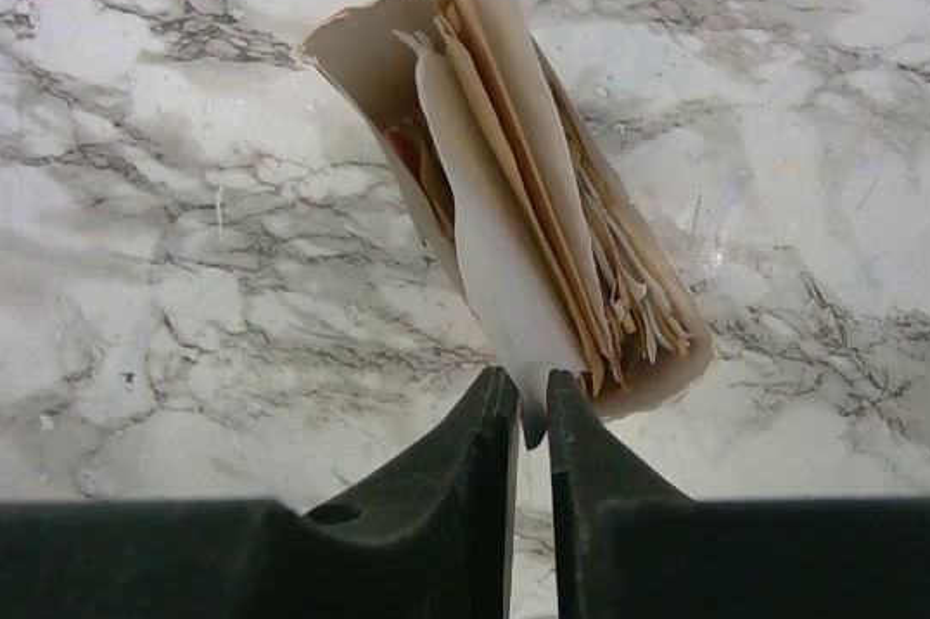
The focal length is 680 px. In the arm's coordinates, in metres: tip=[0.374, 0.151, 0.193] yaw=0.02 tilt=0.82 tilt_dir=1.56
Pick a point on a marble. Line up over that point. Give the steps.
Marble: at (837, 80)
Going straight down, the gripper lands at: (537, 321)
Gap right in the picture ≈ 0.144 m
Gap up in the picture ≈ 0.111 m
Picture right, in the arm's axes = (cos(yaw), sin(yaw)) = (cos(0.02), sin(0.02)) = (1.000, 0.020)
Picture up, in the arm's axes = (-sin(yaw), cos(yaw)) = (-0.020, 1.000)
Move = gap right × picture right + gap up × picture up = 0.144 × (1.000, 0.020) + 0.111 × (-0.020, 1.000) = (0.142, 0.114) m
New position = tip + move = (0.374, 0.151) + (0.142, 0.114) = (0.516, 0.265) m
Distance to move = √(0.142² + 0.114²) = 0.182 m
Lined up before the move (within 0.02 m)? 0.182 ≥ 0.02, so no
